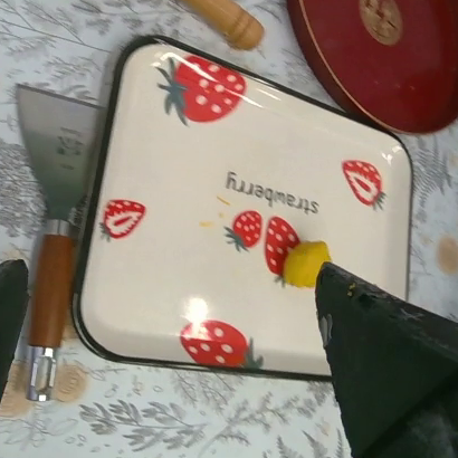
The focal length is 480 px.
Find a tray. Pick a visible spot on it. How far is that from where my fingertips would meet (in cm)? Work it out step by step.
Where the fingertips would meet: pixel (167, 268), depth ≈ 14.9 cm
Tray: pixel (187, 302), depth ≈ 39.8 cm
Ahead = object depth - fingertip depth = 39.8 - 14.9 = 24.9 cm
Right of the fingertips ≈ 1.3 cm
Down from the fingertips ≈ 6.0 cm
Distance = √(ahead² + right² + down²) = √(24.9² + 1.3² + 6.0²) = 25.6 cm
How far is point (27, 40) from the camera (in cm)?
36.4
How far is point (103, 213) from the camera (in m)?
0.374
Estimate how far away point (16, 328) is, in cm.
13.8
